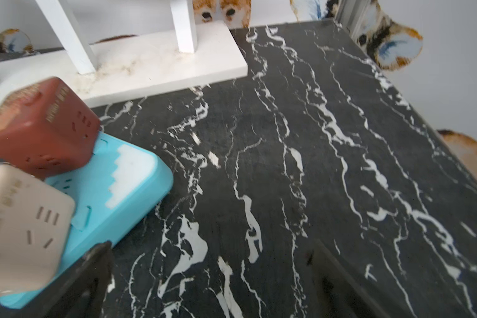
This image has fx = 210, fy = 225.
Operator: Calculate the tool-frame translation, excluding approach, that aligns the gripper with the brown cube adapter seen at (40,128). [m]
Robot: 0.126m left, 0.023m up
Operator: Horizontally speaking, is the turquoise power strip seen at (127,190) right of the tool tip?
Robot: no
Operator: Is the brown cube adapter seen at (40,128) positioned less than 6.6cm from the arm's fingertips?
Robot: no
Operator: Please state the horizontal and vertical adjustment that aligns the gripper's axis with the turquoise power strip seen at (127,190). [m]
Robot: 0.066m left, 0.021m down
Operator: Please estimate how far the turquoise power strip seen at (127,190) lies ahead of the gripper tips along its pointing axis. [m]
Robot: around 0.064m
